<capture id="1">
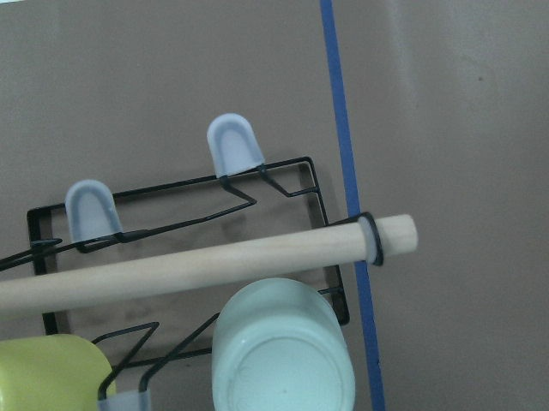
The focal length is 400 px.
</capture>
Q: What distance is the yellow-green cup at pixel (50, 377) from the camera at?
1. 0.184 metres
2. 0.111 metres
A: 1
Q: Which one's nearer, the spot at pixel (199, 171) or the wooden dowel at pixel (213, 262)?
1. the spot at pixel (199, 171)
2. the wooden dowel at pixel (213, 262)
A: 2
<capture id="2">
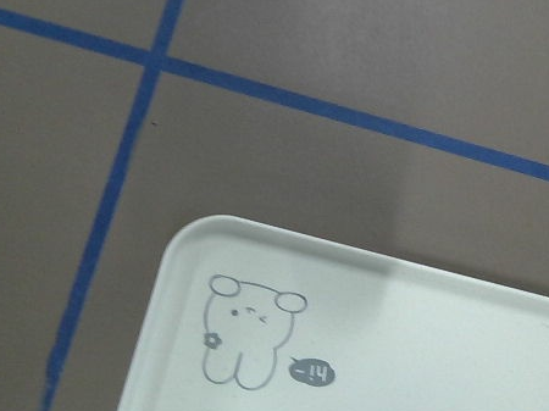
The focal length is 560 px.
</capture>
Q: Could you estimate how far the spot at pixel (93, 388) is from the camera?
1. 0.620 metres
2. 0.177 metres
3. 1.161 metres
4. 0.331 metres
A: 4
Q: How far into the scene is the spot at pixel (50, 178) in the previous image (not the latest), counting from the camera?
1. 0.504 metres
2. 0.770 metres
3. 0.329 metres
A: 3
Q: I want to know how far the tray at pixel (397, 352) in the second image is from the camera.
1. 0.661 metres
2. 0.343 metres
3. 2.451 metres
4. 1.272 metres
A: 2
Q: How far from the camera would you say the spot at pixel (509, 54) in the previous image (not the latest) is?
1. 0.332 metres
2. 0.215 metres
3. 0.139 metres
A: 1
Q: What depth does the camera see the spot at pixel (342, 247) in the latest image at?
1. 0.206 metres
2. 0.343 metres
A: 2
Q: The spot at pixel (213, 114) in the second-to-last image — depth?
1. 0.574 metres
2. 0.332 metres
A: 2
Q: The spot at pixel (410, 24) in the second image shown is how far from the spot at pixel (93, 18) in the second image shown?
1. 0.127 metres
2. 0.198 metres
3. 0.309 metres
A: 2
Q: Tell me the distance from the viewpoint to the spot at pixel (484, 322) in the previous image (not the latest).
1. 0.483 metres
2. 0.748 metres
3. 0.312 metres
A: 3
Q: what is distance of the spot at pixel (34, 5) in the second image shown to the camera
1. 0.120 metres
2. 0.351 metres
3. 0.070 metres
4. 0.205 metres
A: 2
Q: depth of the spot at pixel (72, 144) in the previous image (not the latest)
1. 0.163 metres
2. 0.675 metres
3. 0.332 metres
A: 3
